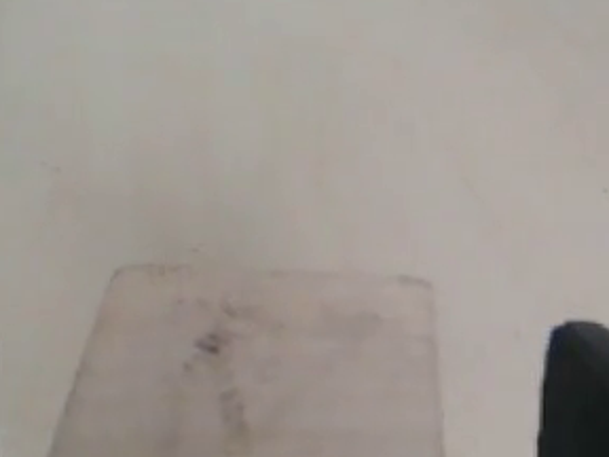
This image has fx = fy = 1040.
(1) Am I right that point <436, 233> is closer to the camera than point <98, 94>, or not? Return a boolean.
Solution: True
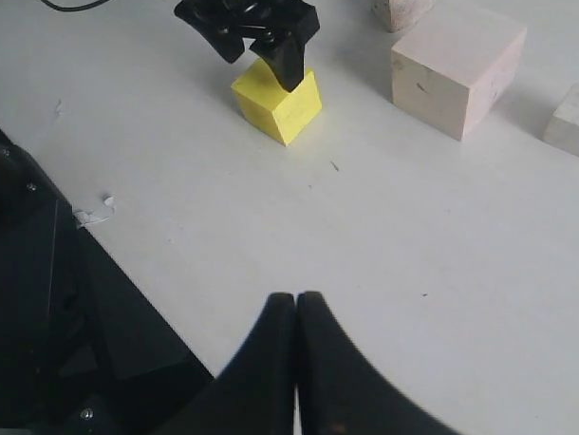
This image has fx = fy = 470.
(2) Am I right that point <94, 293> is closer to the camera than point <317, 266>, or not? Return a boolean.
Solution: False
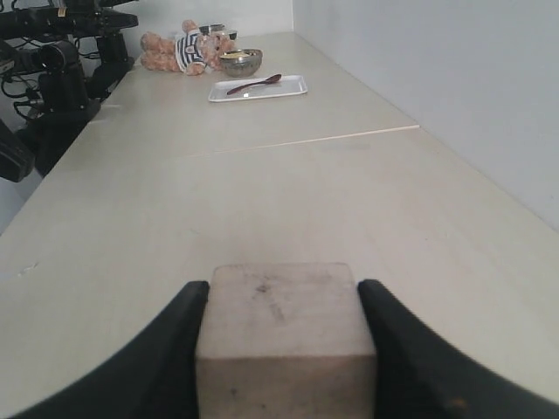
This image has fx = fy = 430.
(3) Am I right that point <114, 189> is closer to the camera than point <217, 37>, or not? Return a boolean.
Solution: True
